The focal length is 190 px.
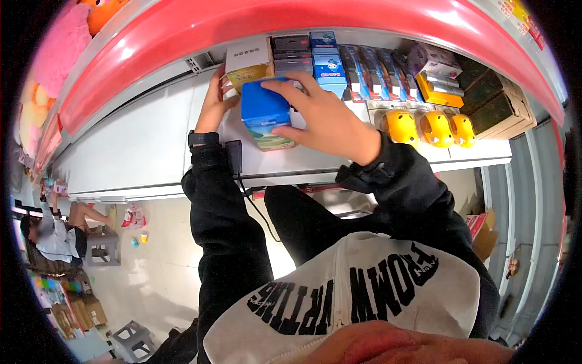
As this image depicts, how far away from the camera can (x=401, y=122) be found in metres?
0.329

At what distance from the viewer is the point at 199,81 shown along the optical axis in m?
0.436

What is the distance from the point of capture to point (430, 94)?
1.213 feet

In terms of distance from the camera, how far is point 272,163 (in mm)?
398

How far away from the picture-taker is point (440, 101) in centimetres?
37.9

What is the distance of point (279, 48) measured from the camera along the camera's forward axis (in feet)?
1.073

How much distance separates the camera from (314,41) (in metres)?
0.336

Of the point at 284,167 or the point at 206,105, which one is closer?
the point at 206,105

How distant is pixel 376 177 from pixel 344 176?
0.166 feet

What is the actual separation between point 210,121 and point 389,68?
18.88 inches

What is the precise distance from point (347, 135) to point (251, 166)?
23.1 centimetres

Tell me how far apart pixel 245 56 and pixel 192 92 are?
23.8cm

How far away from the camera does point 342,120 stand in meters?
0.225

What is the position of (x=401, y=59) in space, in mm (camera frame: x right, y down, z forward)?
(317, -344, 410)

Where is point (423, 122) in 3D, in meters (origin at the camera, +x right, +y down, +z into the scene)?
(0.318, -0.129, 0.369)

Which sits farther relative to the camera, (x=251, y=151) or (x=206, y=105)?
(x=251, y=151)

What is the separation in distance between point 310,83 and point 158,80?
469 mm

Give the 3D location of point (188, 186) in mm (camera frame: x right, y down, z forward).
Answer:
(-210, 24, 326)

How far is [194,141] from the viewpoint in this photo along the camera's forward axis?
0.335 metres

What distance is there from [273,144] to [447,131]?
398 millimetres
